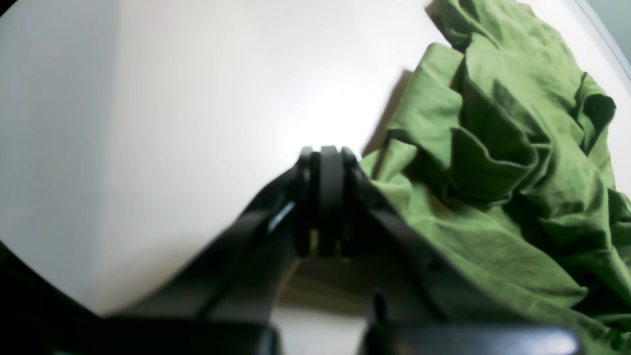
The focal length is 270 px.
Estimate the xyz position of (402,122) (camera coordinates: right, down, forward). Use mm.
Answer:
(63, -45, 208)

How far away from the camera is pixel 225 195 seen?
0.172 m

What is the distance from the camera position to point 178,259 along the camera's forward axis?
0.156 meters

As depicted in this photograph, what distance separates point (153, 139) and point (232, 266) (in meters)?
0.144

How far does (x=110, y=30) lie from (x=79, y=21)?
0.059ft

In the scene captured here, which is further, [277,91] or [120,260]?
[277,91]

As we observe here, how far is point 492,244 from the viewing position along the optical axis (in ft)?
0.695

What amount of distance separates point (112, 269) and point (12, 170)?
76 millimetres

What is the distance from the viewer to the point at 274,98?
20.1cm

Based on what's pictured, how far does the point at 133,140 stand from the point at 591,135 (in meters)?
0.446

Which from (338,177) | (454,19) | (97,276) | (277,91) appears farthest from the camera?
(454,19)

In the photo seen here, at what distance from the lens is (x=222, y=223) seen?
16.7cm

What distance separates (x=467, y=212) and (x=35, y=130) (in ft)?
0.982

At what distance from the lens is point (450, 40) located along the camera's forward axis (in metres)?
0.293

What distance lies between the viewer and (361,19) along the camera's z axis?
0.255 meters

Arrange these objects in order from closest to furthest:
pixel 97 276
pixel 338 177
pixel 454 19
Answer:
pixel 338 177, pixel 97 276, pixel 454 19

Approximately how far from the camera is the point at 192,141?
0.174 meters

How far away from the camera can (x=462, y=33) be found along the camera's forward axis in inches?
11.24

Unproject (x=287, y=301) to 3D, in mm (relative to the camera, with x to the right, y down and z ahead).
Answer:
(-21, 78, 171)

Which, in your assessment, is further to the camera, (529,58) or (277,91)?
(529,58)

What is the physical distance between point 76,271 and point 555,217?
35.3 cm

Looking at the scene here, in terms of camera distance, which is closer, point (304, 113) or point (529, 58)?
point (304, 113)

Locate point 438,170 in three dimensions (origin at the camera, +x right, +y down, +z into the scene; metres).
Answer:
(0.096, -0.008, 0.219)
